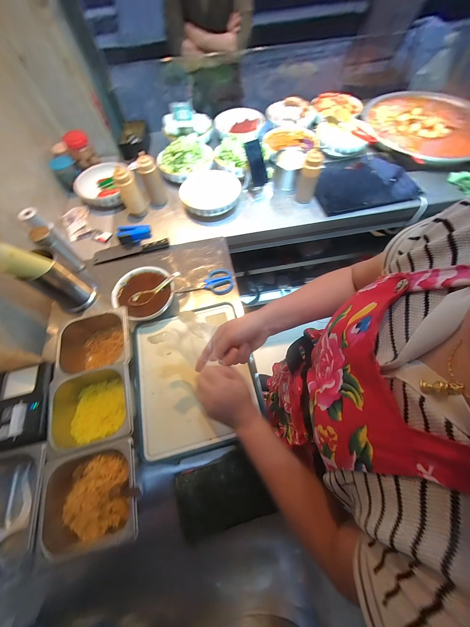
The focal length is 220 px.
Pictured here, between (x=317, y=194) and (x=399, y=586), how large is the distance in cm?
97.1

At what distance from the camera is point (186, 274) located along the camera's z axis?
0.73 meters

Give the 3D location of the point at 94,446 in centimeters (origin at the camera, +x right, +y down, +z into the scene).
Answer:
(-29.0, 27.4, 44.4)

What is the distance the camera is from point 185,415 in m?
0.53

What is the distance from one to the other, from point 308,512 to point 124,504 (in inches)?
14.72

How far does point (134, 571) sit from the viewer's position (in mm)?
576

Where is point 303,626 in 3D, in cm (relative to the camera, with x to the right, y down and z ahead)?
(12.8, 57.9, 40.0)

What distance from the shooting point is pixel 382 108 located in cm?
109.4

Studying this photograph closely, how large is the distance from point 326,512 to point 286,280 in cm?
119.9

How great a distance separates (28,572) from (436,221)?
2.630ft

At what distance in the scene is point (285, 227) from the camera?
826mm

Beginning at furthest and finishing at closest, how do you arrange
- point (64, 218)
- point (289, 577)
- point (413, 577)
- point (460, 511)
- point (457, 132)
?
point (457, 132) → point (64, 218) → point (289, 577) → point (413, 577) → point (460, 511)

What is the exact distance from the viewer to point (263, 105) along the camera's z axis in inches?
52.75

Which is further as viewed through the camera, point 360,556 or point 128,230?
point 128,230

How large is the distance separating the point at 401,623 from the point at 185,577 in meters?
0.71

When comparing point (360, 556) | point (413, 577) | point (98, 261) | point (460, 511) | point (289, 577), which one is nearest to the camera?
point (460, 511)

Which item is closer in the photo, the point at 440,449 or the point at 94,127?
the point at 440,449

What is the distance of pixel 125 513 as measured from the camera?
0.43 meters

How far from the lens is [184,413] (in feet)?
1.74

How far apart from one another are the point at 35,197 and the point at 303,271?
1316 millimetres

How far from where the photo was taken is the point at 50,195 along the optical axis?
833mm

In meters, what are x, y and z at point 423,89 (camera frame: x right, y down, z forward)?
(1.047, -1.241, 1.195)

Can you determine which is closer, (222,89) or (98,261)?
(98,261)
